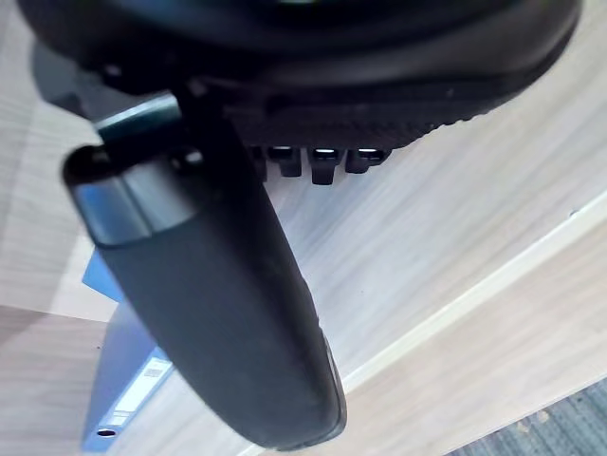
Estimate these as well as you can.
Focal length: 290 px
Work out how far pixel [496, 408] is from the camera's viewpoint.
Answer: 41.6 centimetres
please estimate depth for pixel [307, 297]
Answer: 6.5 centimetres
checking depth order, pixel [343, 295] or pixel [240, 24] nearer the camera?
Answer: pixel [240, 24]
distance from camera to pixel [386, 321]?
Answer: 14.0 centimetres
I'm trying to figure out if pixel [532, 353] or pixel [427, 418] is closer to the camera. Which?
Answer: pixel [532, 353]
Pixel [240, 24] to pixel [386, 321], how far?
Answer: 13.3 centimetres
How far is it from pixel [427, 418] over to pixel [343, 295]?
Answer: 45.7 centimetres
